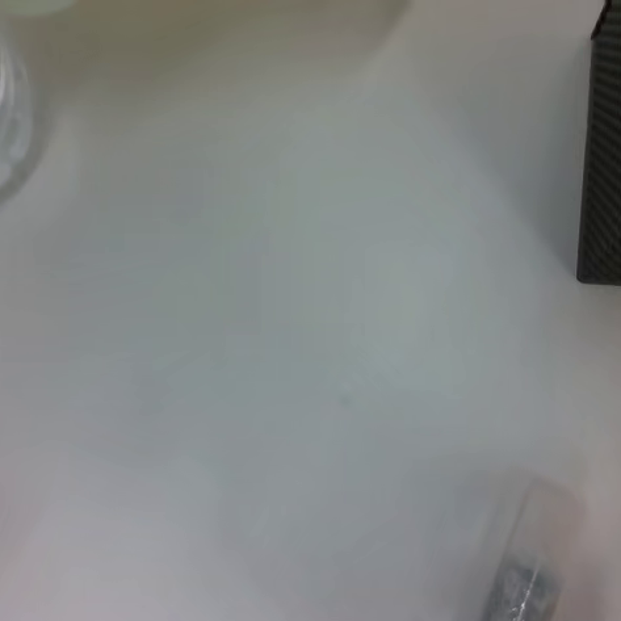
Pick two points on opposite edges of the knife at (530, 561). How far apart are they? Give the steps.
True span ≈ 1.5 cm
Edge pixels: (505, 552), (566, 574)
Apparent span = √((566 - 505)² + (574 - 552)²) = 65 px
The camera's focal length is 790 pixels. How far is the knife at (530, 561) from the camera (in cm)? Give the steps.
Depth = focal length · true span / apparent span = 790 · 1.5 / 65 = 18.2 cm
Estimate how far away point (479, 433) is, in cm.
20.1
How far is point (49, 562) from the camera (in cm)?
20.4
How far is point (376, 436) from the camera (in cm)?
20.3
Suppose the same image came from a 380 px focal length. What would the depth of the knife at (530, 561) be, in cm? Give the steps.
Depth = focal length · true span / apparent span = 380 · 1.5 / 65 = 8.8 cm
